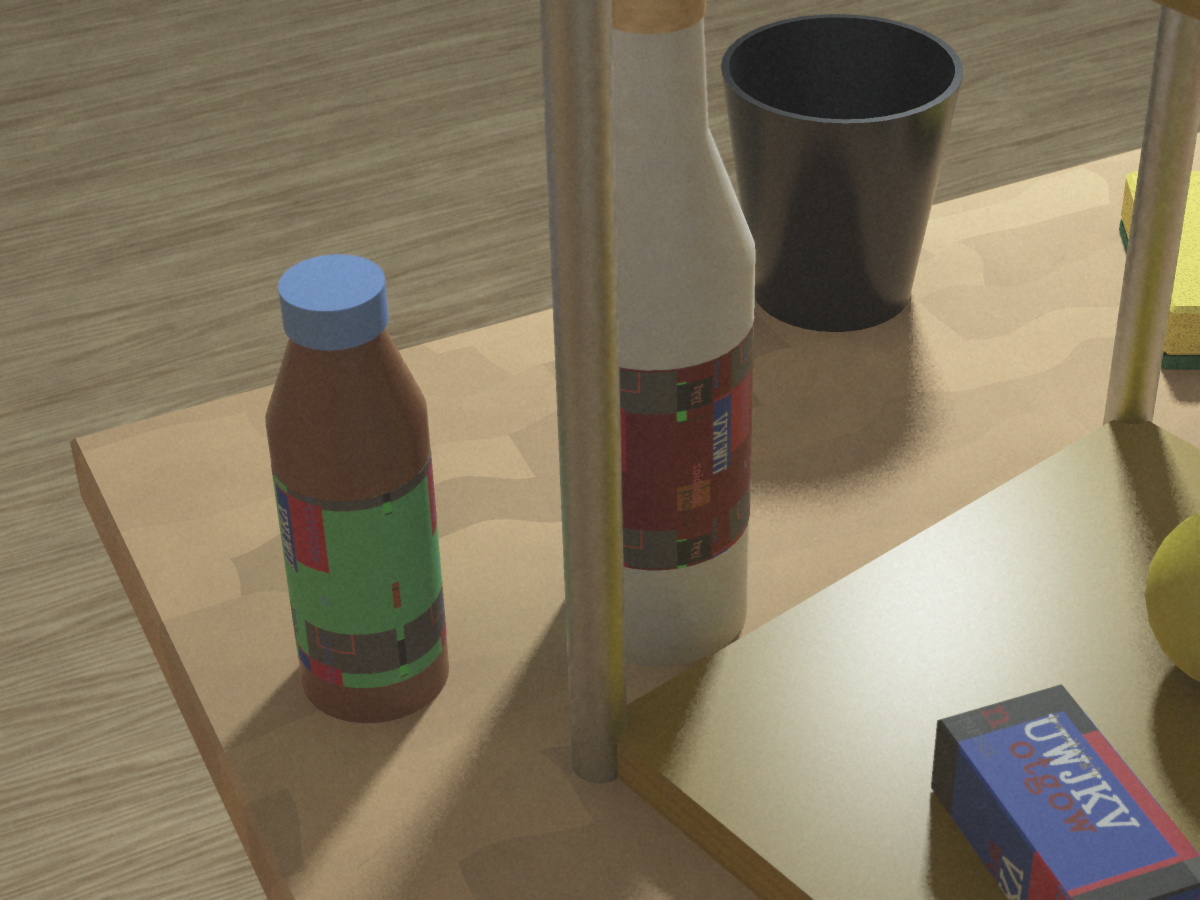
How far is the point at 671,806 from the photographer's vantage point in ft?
2.11

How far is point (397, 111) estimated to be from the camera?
2.33 meters

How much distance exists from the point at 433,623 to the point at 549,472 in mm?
124

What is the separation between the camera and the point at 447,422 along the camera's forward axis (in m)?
0.81

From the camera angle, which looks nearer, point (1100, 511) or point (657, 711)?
point (657, 711)

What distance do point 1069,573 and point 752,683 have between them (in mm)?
116

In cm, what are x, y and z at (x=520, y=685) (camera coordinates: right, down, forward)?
(-2.5, 7.5, 69.7)

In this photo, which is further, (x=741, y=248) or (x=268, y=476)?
(x=268, y=476)

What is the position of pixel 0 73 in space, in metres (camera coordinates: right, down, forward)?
(-0.664, -0.417, 2.428)

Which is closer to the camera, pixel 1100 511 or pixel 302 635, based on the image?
pixel 302 635

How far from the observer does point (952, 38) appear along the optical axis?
2.44m

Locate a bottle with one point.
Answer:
(679, 344)

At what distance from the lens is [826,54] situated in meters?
0.86

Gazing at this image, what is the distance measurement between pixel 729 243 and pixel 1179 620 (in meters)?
0.17

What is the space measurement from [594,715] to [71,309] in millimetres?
1485

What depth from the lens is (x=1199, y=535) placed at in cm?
64.1

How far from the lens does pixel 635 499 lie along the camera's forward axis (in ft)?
2.18

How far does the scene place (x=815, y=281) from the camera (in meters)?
0.84
